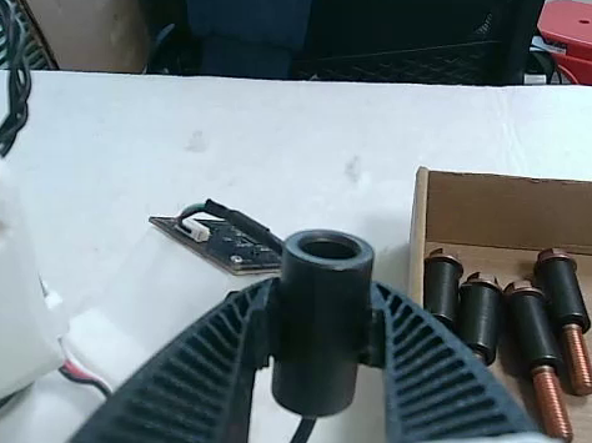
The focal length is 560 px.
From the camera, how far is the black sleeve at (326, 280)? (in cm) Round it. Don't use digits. twelve centimetres
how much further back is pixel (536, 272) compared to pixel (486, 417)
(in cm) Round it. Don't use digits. eighteen centimetres
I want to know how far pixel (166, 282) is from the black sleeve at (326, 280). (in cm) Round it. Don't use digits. nineteen centimetres
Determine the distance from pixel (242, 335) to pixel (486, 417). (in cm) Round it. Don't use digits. five centimetres
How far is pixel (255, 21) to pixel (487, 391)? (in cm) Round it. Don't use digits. forty-four centimetres
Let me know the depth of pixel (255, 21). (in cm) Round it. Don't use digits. forty-eight centimetres
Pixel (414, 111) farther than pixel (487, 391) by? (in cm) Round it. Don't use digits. thirty-two centimetres
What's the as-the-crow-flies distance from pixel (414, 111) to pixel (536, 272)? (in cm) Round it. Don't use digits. eighteen centimetres
